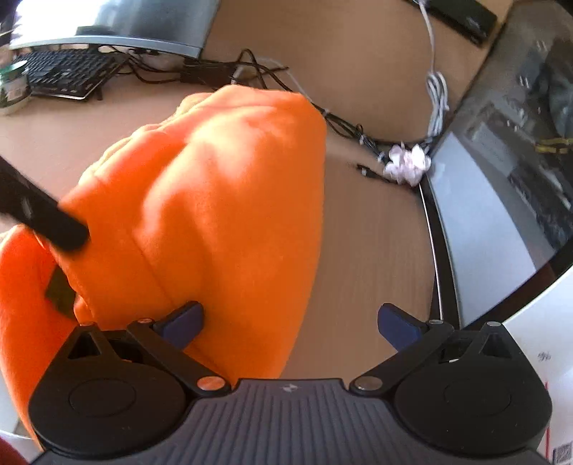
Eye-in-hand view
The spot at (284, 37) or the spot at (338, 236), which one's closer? Looking at the spot at (338, 236) and the spot at (284, 37), what sits nearer the lens is the spot at (338, 236).
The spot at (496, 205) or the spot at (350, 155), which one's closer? Looking at the spot at (350, 155) and the spot at (496, 205), what sits nearer the lens is the spot at (496, 205).
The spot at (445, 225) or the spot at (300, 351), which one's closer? Looking at the spot at (300, 351) and the spot at (445, 225), what sits nearer the lens is the spot at (300, 351).
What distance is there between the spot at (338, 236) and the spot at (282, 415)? As the crow flies, the spot at (338, 236) to the spot at (282, 415) is 24.9 cm.
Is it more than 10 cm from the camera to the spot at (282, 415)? no
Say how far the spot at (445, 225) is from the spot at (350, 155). The straight-line distance between the spot at (445, 225) and the spot at (350, 155) is 20.3 cm.
